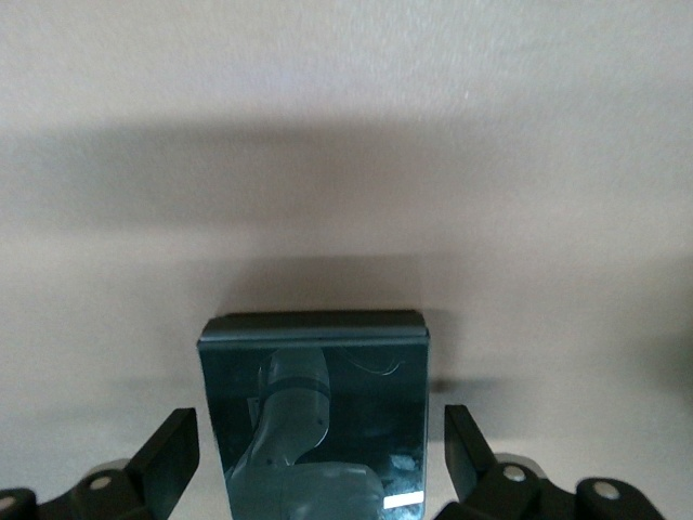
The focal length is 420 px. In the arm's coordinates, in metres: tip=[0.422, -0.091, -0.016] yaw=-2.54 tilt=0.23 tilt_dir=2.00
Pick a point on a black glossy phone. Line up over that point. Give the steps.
Black glossy phone: at (314, 423)
Where the gripper would land: (321, 414)
Error right in the picture ≈ 0.001 m
Error up in the picture ≈ 0.021 m (as if seen from straight overhead; perspective puts the point's pixel below the landing spot)
Picture right, in the arm's axes = (cos(yaw), sin(yaw)) = (cos(-2.54), sin(-2.54)) = (-0.824, -0.566)
Picture up, in the arm's axes = (-sin(yaw), cos(yaw)) = (0.566, -0.824)
Move = error right × picture right + error up × picture up = 0.001 × (-0.824, -0.566) + 0.021 × (0.566, -0.824) = (0.011, -0.018) m
Target = tip + move = (0.422, -0.091) + (0.011, -0.018) = (0.433, -0.109) m
Distance to move = √(0.011² + (-0.018)²) = 0.021 m
Lined up to begin with (within 0.02 m)? 0.021 ≥ 0.02, so no
